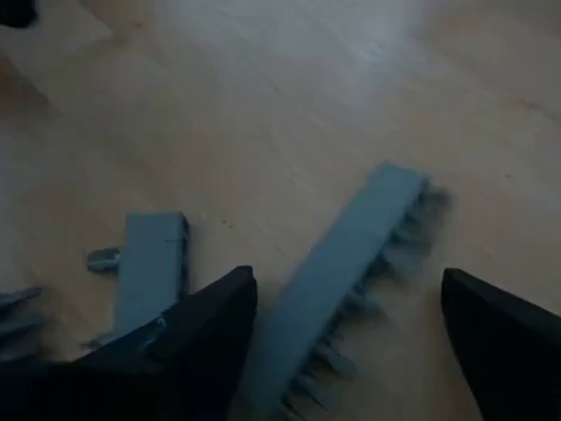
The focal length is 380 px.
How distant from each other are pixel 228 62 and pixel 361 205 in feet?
0.302

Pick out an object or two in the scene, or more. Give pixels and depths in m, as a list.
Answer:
- grey bit holder [339,281]: 0.106 m

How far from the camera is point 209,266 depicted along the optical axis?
0.122 metres

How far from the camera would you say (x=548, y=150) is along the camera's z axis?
0.428 ft

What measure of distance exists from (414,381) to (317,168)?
0.075 meters

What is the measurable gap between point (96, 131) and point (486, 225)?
0.484ft

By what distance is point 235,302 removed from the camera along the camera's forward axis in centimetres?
8.5

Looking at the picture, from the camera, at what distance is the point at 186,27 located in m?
0.181

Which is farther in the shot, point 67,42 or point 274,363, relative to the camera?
point 67,42

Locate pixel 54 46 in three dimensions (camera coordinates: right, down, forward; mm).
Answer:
(-103, -75, 182)

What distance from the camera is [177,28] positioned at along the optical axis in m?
0.181

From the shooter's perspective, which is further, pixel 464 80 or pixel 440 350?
pixel 464 80

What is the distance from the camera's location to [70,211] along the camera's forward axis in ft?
0.449

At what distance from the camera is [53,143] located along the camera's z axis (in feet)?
0.501

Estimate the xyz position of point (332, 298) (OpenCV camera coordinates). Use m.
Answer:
(0.015, 0.024, 0.104)

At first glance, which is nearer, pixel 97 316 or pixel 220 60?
pixel 97 316

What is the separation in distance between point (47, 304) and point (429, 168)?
0.132 m

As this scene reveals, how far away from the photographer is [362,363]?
103 mm
